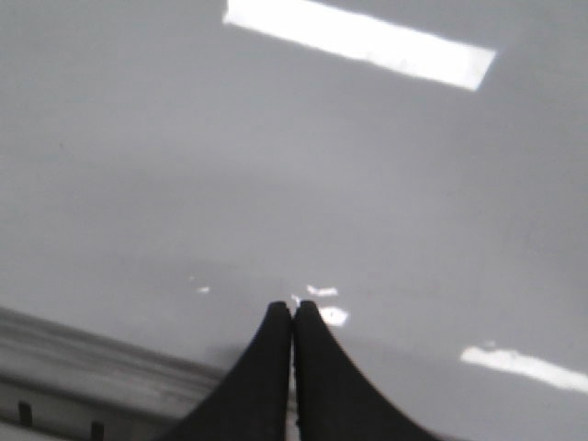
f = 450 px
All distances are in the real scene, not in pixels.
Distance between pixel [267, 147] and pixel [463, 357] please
10.4 cm
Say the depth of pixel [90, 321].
15.2 cm
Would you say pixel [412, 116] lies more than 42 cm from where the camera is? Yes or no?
No
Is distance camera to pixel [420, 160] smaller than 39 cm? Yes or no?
Yes
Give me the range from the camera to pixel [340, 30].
16.7 cm
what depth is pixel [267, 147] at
16.2 cm
